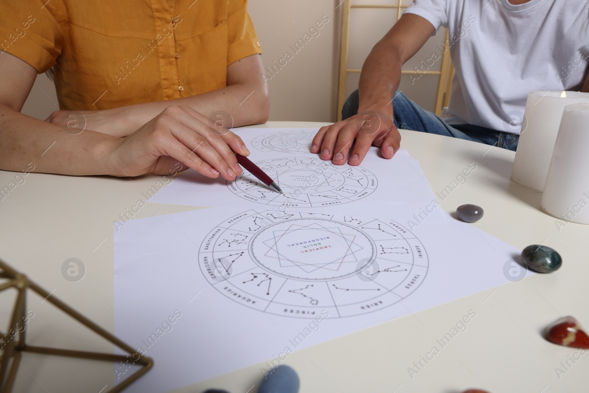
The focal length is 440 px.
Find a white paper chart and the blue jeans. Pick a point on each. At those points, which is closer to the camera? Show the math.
White paper chart: pixel (312, 182), depth ≈ 49.8 cm
Blue jeans: pixel (433, 122), depth ≈ 78.5 cm
Depths: 49.8 < 78.5
Closer to the camera: white paper chart
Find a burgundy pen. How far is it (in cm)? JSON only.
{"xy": [257, 172], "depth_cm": 48.4}
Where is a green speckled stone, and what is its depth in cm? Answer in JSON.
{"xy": [541, 259], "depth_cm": 34.0}
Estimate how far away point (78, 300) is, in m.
0.314
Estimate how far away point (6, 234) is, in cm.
38.8
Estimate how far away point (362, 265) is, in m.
0.340
